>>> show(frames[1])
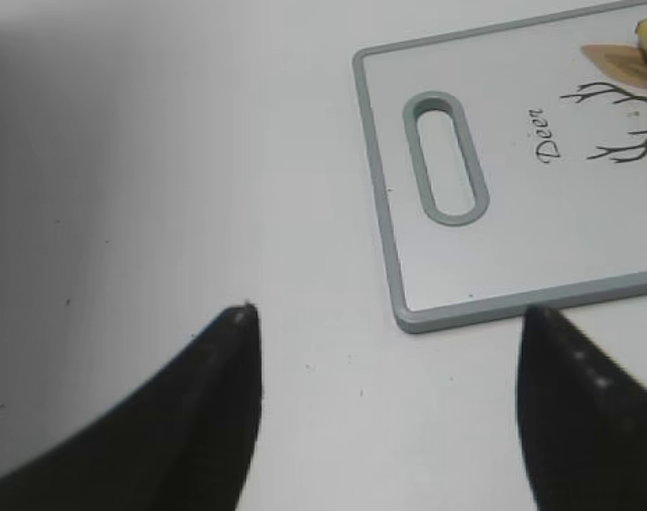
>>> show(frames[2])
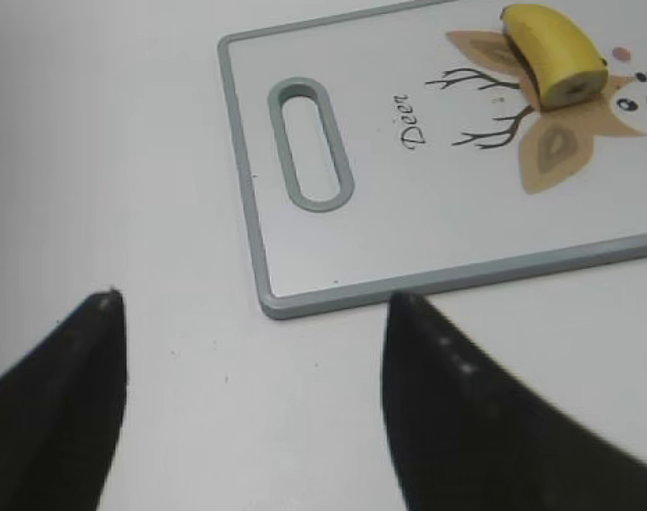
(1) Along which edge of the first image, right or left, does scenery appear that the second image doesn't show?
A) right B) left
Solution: B
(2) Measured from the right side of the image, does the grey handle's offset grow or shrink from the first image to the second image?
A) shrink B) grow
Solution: B
